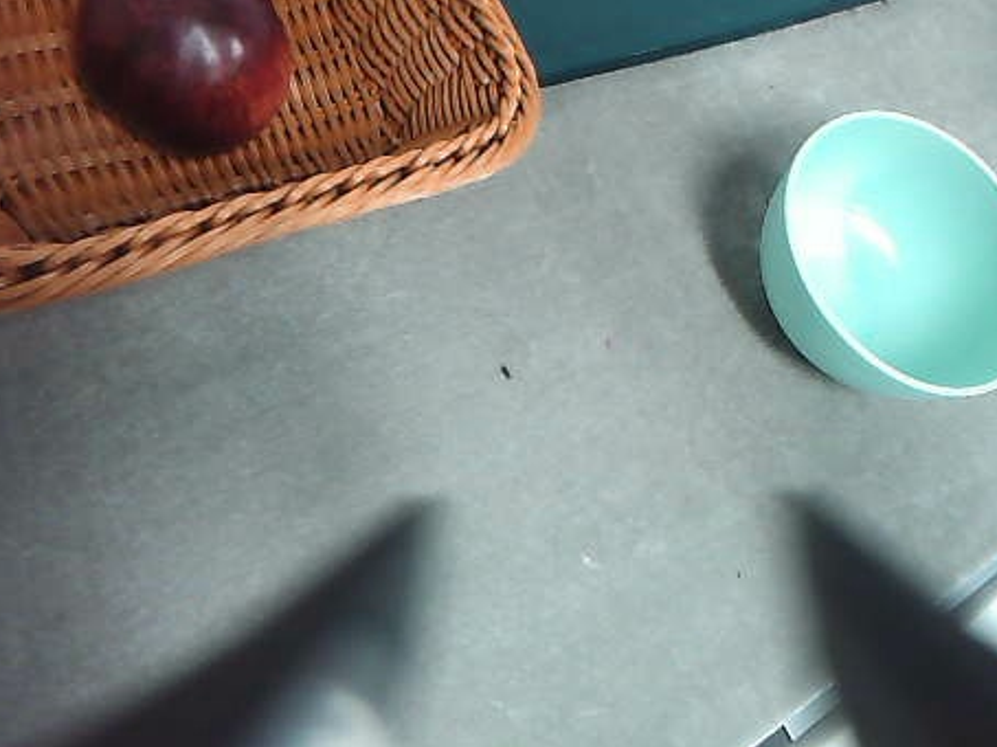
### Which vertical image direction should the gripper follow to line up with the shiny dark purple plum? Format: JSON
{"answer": "up"}

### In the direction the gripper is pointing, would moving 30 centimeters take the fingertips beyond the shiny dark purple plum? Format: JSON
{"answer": true}

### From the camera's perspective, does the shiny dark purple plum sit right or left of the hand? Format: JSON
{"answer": "left"}

